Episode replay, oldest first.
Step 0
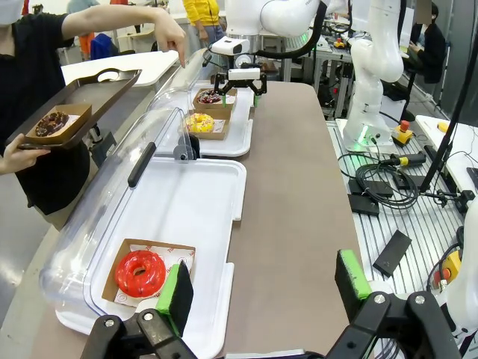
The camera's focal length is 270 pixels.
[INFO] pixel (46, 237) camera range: 1.49 m
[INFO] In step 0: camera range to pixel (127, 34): 3.46 m
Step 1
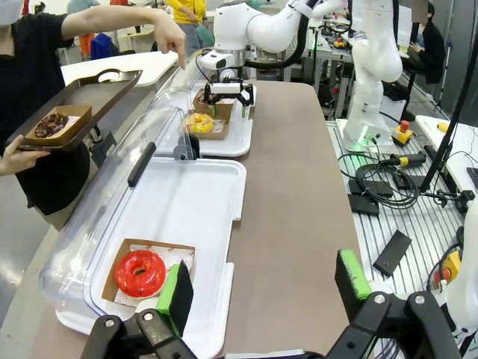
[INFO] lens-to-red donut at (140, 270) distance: 0.43 m
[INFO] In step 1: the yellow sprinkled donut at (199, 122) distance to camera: 0.78 m
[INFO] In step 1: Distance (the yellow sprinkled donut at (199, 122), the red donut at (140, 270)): 0.49 m
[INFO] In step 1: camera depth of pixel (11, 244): 1.42 m
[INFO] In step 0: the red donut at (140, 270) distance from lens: 0.43 m
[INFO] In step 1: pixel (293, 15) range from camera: 0.56 m
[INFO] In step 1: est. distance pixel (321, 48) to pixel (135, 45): 2.91 m
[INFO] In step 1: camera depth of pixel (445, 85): 2.80 m
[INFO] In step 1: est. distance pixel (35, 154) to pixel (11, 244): 1.62 m
